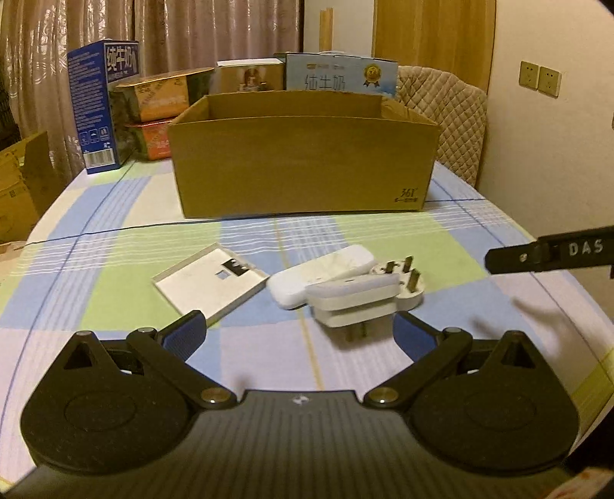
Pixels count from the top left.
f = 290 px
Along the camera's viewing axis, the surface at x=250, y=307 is 9.8 inches out.
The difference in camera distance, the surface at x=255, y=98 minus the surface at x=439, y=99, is -10.3 inches.
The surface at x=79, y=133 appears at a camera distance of 17.0 inches.
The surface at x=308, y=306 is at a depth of 9.9 inches.
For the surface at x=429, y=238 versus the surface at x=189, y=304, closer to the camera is the surface at x=189, y=304.
